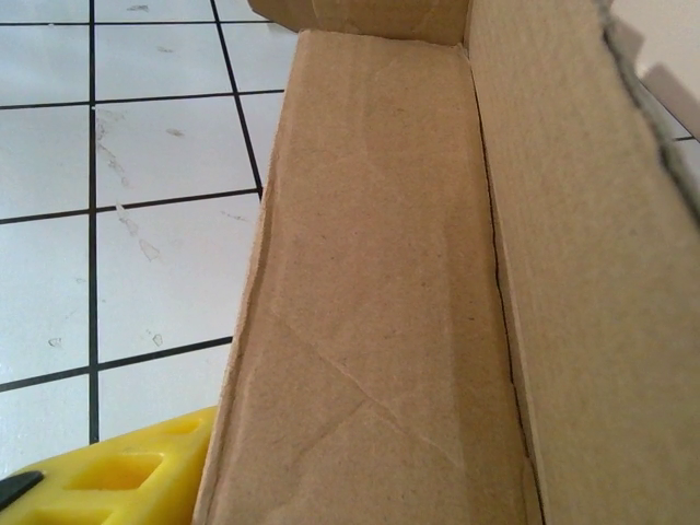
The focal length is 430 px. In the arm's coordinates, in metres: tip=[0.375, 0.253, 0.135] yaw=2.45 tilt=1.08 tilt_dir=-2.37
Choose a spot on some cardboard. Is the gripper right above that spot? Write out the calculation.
Cardboard: pixel (479, 232)
Going straight down, the gripper lands at: (359, 426)
Gap right in the image ≈ 0.018 m
Gap up in the image ≈ 0.029 m
Image right, in the arm's axes = (cos(yaw), sin(yaw)) = (cos(2.45), sin(2.45)) = (-0.770, 0.638)
Image up, in the arm's axes = (-sin(yaw), cos(yaw)) = (-0.638, -0.770)
Move = gap right × image right + gap up × image up = 0.018 × (-0.770, 0.638) + 0.029 × (-0.638, -0.770) = (-0.032, -0.011) m
Goal = tip + move = (0.375, 0.253) + (-0.032, -0.011) = (0.343, 0.242) m
Length of the move = √((-0.032)² + (-0.011)²) = 0.034 m
Lined up (within 0.02 m)? 0.034 ≥ 0.02, so no
